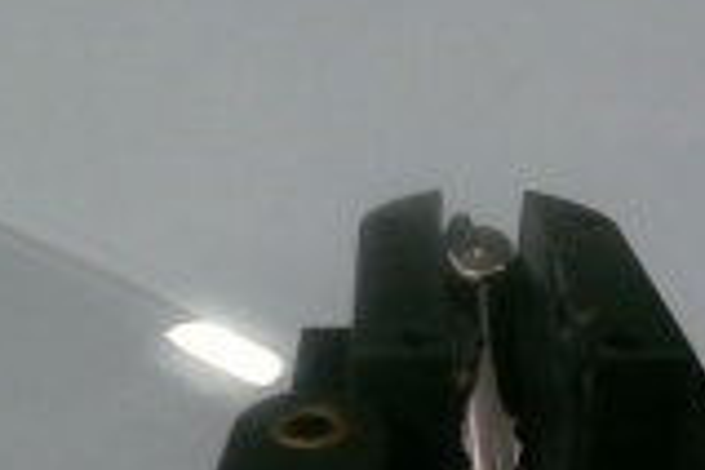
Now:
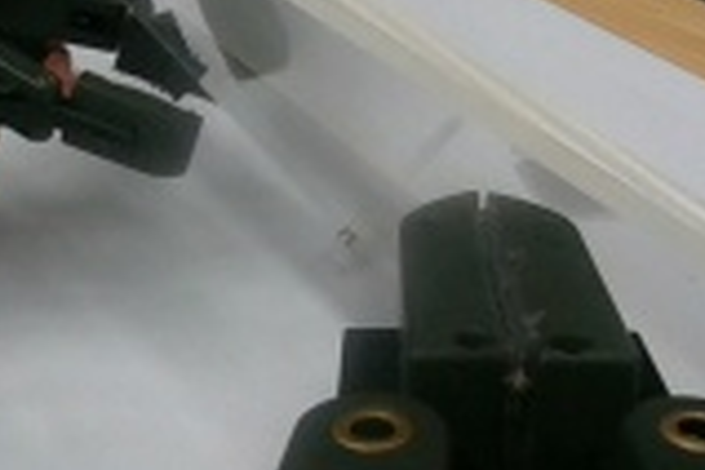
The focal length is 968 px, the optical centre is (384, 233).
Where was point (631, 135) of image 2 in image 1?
out of view
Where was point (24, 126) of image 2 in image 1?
out of view
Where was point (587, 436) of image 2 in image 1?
on the gripper
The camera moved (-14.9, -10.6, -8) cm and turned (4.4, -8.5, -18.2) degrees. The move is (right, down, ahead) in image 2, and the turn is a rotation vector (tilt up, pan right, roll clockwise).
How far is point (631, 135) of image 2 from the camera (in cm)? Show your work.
Match in image 1: out of view, so can't triangulate
Depth ≈ 45.3 cm
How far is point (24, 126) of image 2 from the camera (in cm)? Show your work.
Match in image 1: out of view, so can't triangulate
Depth ≈ 29.3 cm
